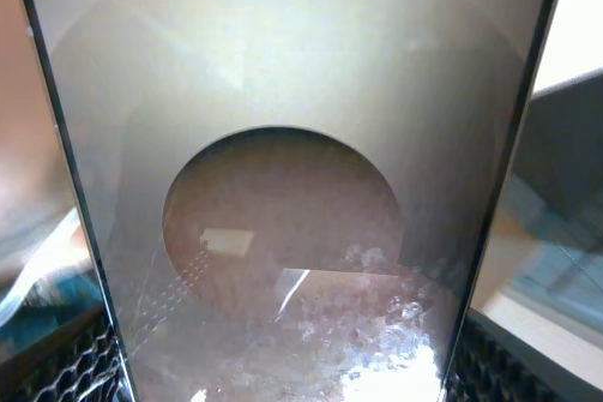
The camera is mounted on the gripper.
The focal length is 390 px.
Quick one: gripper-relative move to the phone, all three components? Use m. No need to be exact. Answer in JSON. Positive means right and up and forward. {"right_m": 0.00, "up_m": 0.05, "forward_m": 0.00}
